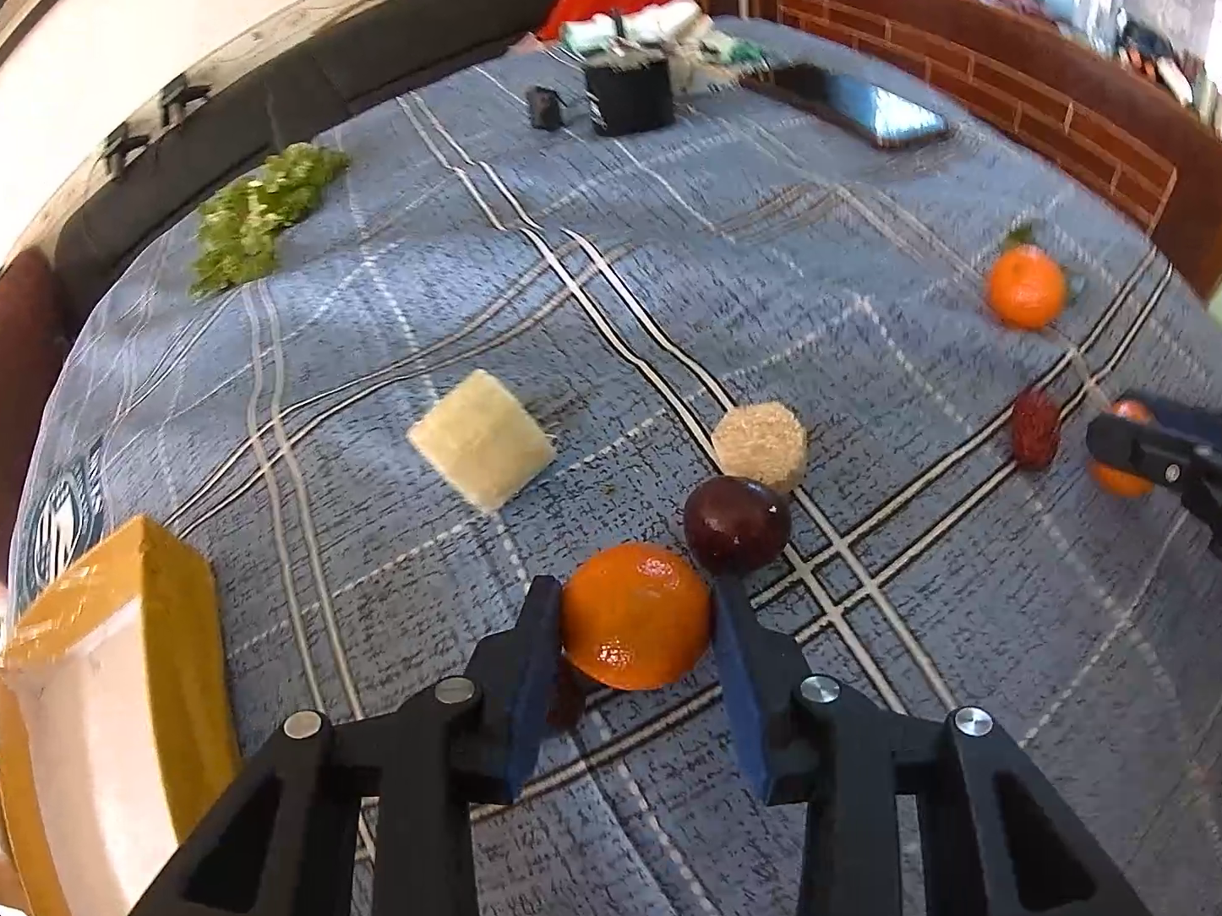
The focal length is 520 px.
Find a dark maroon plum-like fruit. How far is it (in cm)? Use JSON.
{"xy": [735, 520], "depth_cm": 12.6}
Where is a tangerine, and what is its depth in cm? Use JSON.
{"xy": [1027, 284], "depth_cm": 15.9}
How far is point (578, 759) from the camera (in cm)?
12.0
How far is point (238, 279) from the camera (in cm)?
25.9
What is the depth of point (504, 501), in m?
0.155
